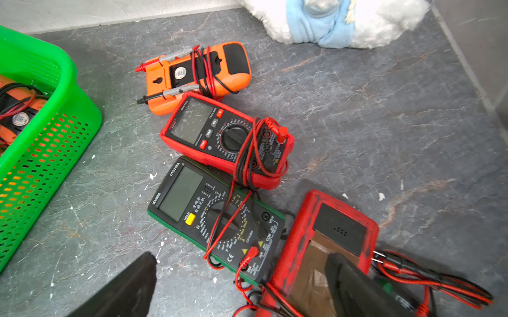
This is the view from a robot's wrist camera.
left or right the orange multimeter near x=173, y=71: left
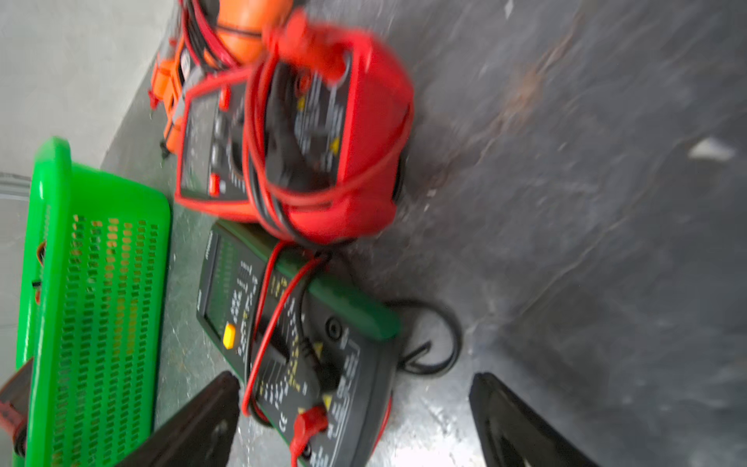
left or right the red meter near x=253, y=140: left
